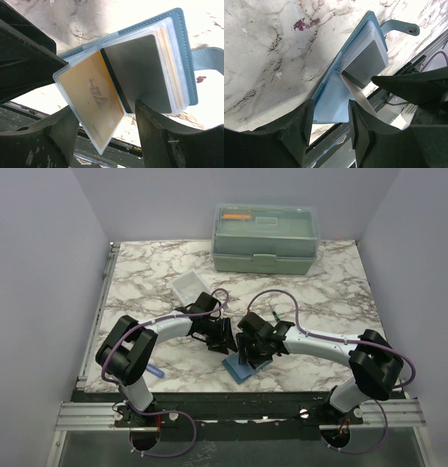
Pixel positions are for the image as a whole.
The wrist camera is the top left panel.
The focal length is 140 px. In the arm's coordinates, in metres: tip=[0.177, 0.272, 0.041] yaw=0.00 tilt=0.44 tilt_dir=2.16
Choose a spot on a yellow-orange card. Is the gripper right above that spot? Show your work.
Yellow-orange card: at (91, 101)
Spot straight below the gripper: (107, 103)
Offset right in the picture ≈ -0.009 m
Offset up in the picture ≈ 0.016 m
Picture right, in the arm's axes = (cos(yaw), sin(yaw)) = (cos(0.00), sin(0.00)) = (1.000, 0.000)
Picture up, in the arm's axes = (-sin(yaw), cos(yaw)) = (0.000, 1.000)
Move = offset right × picture right + offset up × picture up = -0.009 × (1.000, 0.000) + 0.016 × (0.000, 1.000) = (-0.009, 0.016) m
Target = tip + move = (0.177, 0.272) + (-0.009, 0.016) = (0.168, 0.288) m
Length of the move = √((-0.009)² + 0.016²) = 0.018 m
Lined up (within 0.02 m)? 0.018 < 0.02, so yes
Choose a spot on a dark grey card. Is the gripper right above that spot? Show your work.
Dark grey card: at (140, 73)
Spot straight below the gripper: (107, 103)
Offset right in the picture ≈ 0.031 m
Offset up in the picture ≈ 0.034 m
Picture right, in the arm's axes = (cos(yaw), sin(yaw)) = (cos(0.00), sin(0.00)) = (1.000, 0.000)
Picture up, in the arm's axes = (-sin(yaw), cos(yaw)) = (0.000, 1.000)
Move = offset right × picture right + offset up × picture up = 0.031 × (1.000, 0.000) + 0.034 × (0.000, 1.000) = (0.031, 0.034) m
Target = tip + move = (0.177, 0.272) + (0.031, 0.034) = (0.208, 0.306) m
Length of the move = √(0.031² + 0.034²) = 0.046 m
Lined up (within 0.02 m)? 0.046 ≥ 0.02, so no
